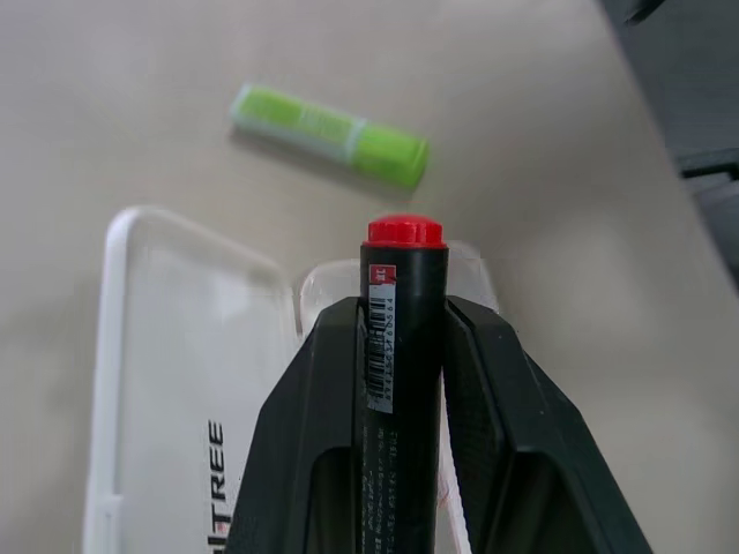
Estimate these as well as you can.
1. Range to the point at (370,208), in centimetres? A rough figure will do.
approx. 25 centimetres
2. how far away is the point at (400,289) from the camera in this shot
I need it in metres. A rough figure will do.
approx. 0.09 metres
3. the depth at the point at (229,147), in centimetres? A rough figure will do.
approx. 28 centimetres
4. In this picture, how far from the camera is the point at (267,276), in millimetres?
approx. 232 millimetres
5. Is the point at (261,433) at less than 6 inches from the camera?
yep
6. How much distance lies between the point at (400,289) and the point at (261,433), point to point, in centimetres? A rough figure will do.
approx. 4 centimetres
